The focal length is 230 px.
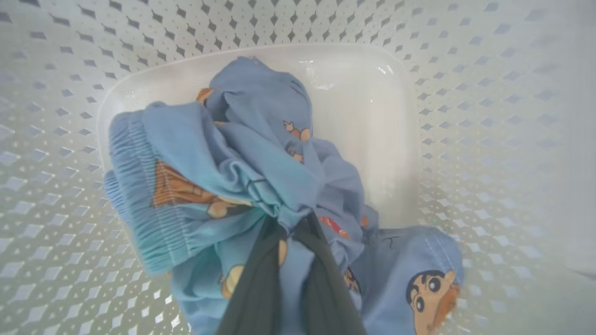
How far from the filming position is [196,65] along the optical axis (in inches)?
5.89

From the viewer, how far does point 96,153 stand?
5.10 inches

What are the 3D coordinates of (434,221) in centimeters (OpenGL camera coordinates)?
(11.3, -3.6, -18.6)

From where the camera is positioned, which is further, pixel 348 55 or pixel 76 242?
pixel 348 55

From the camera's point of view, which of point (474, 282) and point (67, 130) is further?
point (474, 282)

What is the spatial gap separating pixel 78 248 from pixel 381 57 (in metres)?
0.223

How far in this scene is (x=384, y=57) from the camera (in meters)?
0.162

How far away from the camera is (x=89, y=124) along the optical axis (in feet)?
0.403

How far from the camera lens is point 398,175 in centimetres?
19.1

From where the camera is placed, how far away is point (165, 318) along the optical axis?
149 millimetres

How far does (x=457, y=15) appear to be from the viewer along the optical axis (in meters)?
0.114

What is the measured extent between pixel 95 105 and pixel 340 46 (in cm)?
15.7

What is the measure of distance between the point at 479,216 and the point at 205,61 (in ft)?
0.709

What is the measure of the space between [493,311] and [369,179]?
0.118 metres

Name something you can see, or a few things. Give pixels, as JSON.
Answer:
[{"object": "clothes", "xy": [242, 154]}, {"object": "basket", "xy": [465, 116]}]

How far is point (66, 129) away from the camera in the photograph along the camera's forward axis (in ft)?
0.360

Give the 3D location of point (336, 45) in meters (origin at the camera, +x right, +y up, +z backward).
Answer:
(0.027, 0.092, -0.158)
